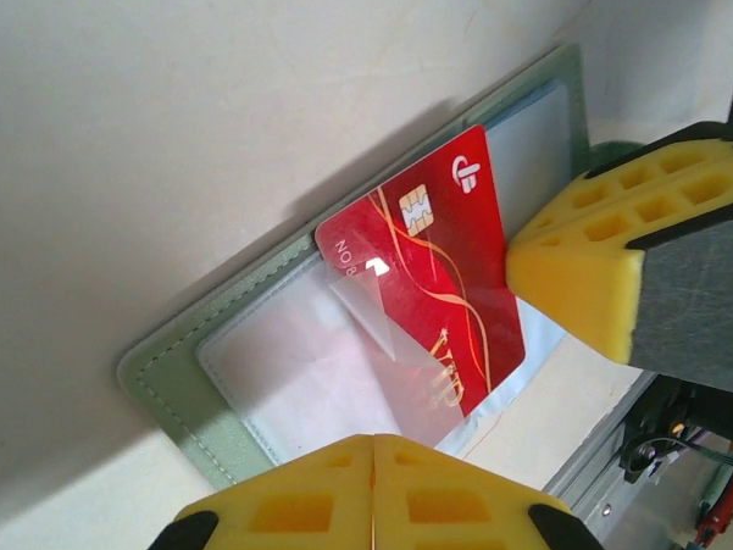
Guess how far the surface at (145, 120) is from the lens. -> Close to 8.0 centimeters.
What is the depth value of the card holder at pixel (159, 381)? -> The depth is 9.4 centimeters.
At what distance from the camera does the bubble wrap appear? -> I'd need a view that shows the bubble wrap, and this one doesn't.
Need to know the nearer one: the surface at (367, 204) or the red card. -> The surface at (367, 204) is closer to the camera.
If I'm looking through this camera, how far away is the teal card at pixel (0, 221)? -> I don't see the teal card anywhere in the frame.
